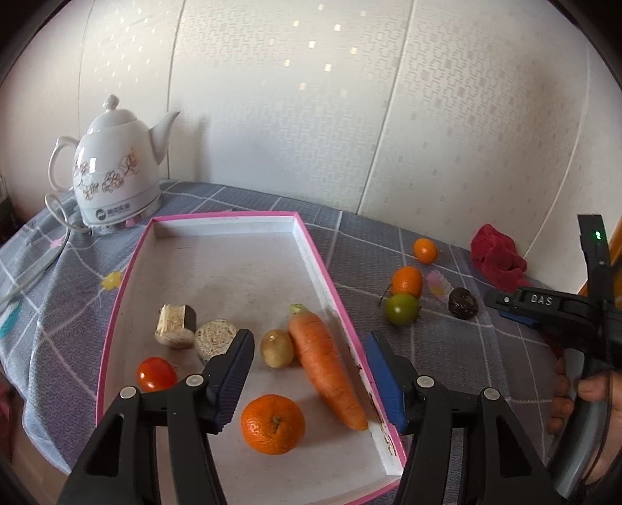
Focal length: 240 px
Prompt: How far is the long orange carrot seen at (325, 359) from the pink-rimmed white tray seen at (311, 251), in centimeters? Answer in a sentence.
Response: The distance is about 12.1 centimeters.

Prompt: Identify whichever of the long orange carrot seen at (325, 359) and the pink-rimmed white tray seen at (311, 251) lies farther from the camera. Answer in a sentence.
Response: The pink-rimmed white tray is more distant.

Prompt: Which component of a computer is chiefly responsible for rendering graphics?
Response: The graphics processing unit (GPU)

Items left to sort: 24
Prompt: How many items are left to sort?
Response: There are 24 items left to sort.

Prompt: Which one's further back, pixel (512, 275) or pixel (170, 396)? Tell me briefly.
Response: Looks like pixel (512, 275).

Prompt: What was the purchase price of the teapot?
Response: The photo cannot show that.

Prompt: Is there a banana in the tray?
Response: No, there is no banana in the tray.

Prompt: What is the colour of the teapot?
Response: Mainly white

